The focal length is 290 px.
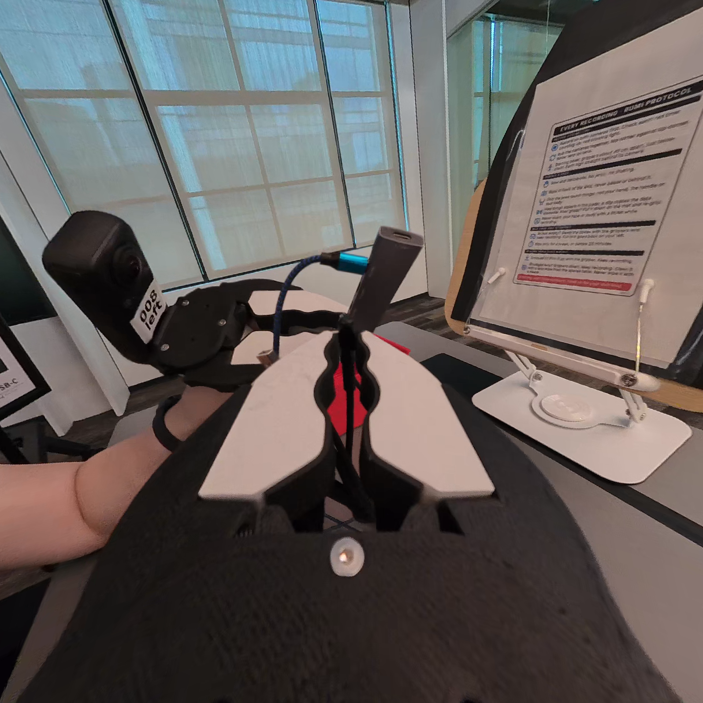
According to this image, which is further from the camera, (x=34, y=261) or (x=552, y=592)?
(x=34, y=261)

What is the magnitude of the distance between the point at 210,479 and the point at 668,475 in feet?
1.558

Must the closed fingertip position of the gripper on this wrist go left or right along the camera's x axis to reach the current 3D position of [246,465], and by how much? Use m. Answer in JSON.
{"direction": "left", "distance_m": 0.024}

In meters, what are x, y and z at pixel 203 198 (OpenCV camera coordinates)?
(-1.264, -1.305, 2.512)

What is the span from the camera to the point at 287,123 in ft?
8.717

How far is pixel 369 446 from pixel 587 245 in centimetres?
37.1

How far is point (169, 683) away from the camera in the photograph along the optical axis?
38mm

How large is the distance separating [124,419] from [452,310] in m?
0.713

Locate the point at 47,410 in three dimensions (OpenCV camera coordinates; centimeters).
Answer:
(-215.0, 41.8, 208.3)

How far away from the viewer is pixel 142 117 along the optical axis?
7.198ft

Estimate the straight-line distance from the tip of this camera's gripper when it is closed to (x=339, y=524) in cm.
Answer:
28.3

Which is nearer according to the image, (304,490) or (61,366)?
(304,490)

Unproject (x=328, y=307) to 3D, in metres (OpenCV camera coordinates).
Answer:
(-0.016, -0.031, 0.209)

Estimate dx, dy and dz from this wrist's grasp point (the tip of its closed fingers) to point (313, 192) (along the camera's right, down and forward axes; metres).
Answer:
(-0.371, -1.572, 2.776)

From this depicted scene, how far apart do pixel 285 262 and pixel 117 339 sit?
9.713 feet

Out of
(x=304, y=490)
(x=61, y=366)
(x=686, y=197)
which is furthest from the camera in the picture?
(x=61, y=366)

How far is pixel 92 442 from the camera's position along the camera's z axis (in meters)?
1.966

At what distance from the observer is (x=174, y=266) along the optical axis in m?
2.536

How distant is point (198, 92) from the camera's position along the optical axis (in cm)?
230.8

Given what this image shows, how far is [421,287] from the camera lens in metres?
3.740

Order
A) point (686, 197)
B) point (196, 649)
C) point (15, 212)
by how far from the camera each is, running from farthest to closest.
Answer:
point (15, 212)
point (686, 197)
point (196, 649)

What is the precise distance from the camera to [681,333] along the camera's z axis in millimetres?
252

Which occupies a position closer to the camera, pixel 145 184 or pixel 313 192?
pixel 145 184

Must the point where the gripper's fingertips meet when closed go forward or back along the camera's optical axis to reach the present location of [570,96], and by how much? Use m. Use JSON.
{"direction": "forward", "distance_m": 0.178}

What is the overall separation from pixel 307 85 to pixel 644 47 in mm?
3243

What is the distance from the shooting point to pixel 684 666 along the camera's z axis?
20.3 centimetres

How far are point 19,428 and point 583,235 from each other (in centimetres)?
196.8
